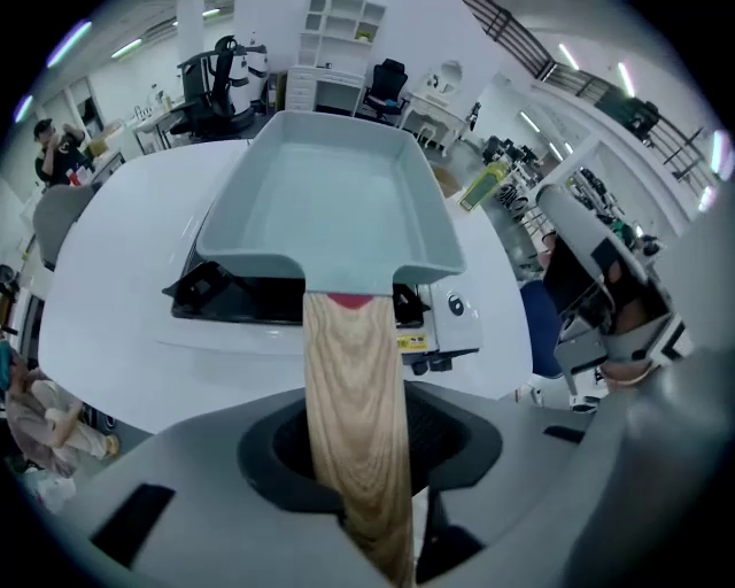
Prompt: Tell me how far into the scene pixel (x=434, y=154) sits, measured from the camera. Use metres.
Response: 2.33 m.

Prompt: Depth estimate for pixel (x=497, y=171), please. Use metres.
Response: 0.29 m.

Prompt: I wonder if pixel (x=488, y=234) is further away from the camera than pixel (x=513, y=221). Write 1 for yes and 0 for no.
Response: 0

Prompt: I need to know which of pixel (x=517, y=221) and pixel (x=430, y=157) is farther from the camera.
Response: Pixel (x=517, y=221).

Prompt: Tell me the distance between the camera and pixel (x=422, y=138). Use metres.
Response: 2.35 m.

